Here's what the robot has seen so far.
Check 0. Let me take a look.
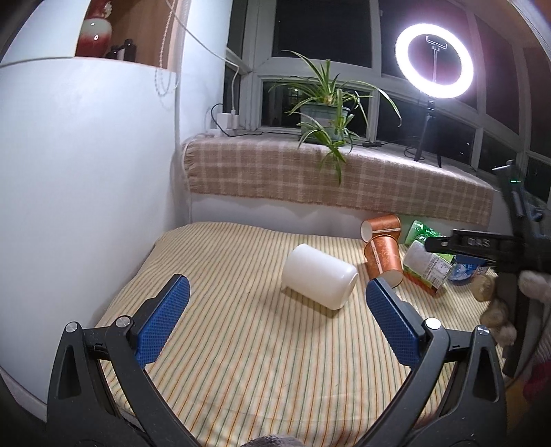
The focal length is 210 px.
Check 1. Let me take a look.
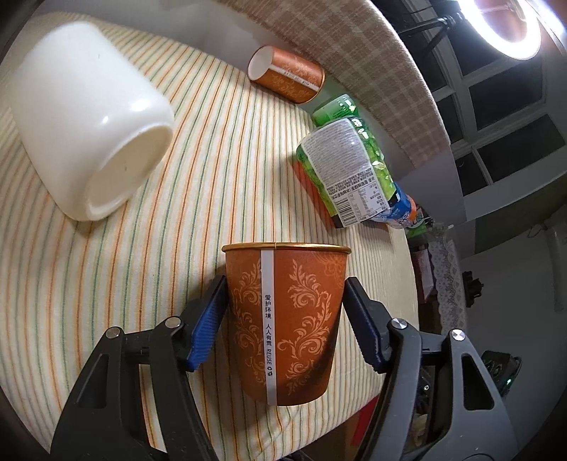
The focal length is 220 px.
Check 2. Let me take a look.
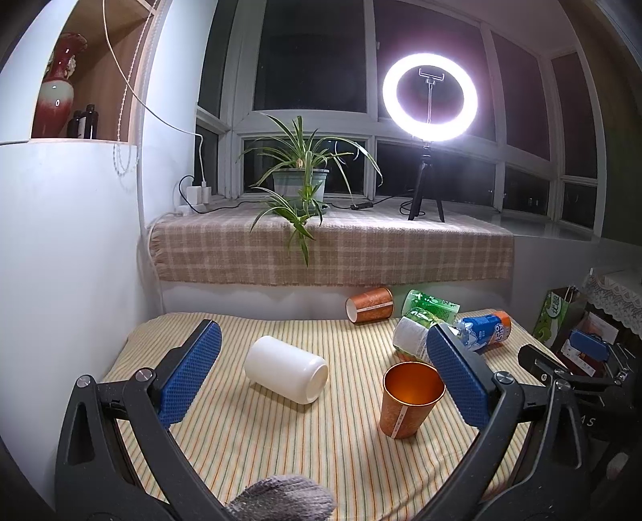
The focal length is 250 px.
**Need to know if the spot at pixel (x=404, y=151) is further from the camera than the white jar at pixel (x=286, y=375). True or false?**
true

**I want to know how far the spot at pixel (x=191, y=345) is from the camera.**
Looks like 7.9cm.

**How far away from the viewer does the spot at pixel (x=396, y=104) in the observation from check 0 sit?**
It's roughly 100.1cm from the lens.

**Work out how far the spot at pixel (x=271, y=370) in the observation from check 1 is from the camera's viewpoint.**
The camera is 8.7cm from the spot at pixel (x=271, y=370) in the observation from check 1.

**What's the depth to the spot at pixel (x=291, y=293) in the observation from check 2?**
That's 54.3cm.

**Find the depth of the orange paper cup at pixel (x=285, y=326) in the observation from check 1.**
8.8cm from the camera.

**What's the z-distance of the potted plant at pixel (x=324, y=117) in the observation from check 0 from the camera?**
About 52.5cm from the camera.

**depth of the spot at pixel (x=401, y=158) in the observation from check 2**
About 122.9cm.

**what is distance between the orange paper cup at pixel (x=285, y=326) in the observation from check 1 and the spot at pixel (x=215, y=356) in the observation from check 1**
Just about 6.1cm.

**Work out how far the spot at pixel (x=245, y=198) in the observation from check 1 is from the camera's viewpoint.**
Looks like 17.1cm.

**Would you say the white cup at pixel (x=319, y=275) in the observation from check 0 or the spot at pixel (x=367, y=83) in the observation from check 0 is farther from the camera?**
The spot at pixel (x=367, y=83) in the observation from check 0 is deeper.

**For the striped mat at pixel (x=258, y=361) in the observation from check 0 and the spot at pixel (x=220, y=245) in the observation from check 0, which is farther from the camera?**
That would be the spot at pixel (x=220, y=245) in the observation from check 0.

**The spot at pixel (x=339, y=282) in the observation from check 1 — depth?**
It's roughly 10.1cm from the lens.

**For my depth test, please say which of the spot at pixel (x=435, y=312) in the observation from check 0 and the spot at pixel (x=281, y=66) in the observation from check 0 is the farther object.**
The spot at pixel (x=281, y=66) in the observation from check 0 is deeper.

